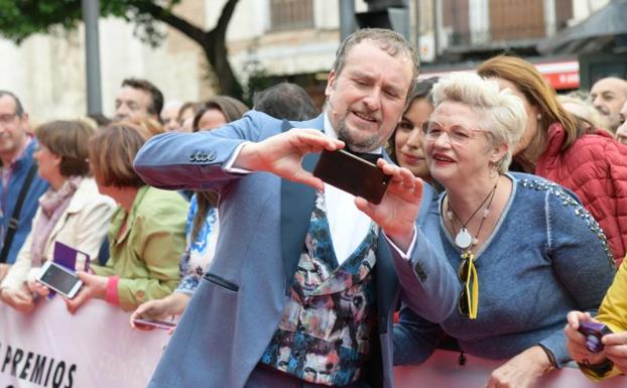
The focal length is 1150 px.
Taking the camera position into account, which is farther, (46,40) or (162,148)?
(46,40)

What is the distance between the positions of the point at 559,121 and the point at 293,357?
6.07ft

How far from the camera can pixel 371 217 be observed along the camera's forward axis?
11.1 feet

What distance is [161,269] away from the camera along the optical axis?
228 inches

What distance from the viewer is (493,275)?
4027 mm

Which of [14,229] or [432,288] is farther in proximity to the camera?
[14,229]

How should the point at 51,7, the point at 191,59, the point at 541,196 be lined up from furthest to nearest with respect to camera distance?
the point at 191,59 > the point at 51,7 > the point at 541,196

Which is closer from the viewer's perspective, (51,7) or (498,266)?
(498,266)

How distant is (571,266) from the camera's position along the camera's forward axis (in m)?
3.94

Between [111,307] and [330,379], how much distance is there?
2.72 metres

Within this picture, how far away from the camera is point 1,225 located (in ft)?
27.0

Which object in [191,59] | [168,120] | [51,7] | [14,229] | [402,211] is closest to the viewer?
[402,211]

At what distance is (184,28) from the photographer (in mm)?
19391

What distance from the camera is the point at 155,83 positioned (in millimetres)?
27156

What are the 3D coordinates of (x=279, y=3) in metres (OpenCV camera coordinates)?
(-0.77, -4.34, 26.20)

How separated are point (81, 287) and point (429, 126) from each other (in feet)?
8.64

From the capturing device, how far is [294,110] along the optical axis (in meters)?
5.56

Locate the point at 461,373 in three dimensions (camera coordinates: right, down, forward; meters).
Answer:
(0.56, 0.69, 4.39)

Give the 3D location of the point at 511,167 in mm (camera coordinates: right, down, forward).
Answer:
(875, -116, 5082)

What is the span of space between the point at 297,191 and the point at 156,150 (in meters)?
0.45

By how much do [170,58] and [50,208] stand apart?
796 inches

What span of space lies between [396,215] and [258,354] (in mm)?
591

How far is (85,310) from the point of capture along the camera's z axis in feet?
20.5
